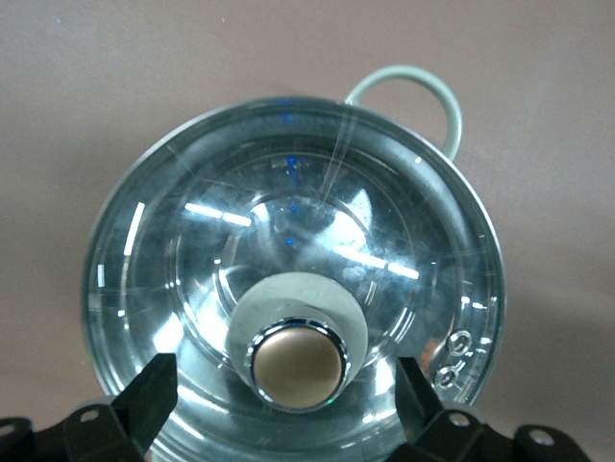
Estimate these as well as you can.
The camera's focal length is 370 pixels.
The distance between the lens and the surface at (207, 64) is 31.3 cm.
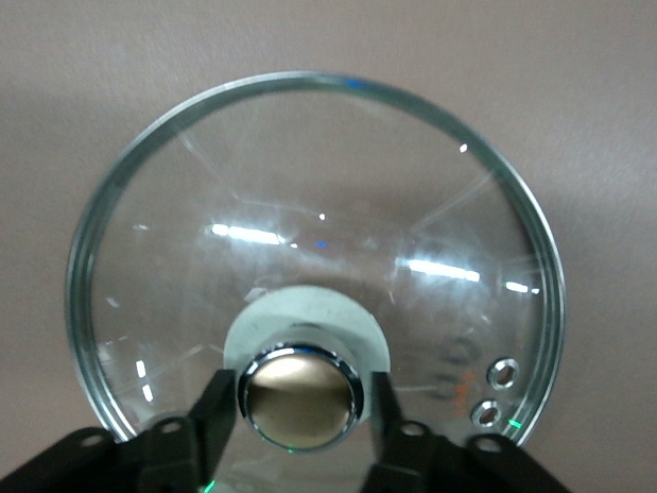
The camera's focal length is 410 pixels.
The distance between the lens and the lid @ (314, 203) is 19.5 cm.
